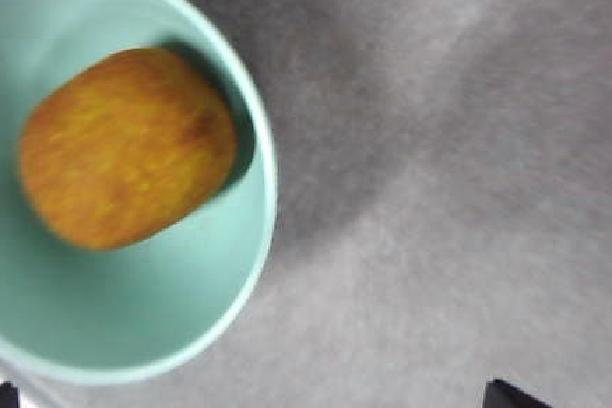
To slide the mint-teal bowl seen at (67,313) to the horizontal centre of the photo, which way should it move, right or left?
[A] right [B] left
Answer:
[A]
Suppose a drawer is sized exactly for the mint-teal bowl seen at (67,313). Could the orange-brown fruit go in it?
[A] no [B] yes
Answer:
[B]
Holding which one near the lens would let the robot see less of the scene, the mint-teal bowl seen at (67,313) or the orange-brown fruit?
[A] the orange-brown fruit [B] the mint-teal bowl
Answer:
[B]
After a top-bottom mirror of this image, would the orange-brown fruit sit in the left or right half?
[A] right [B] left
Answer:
[B]
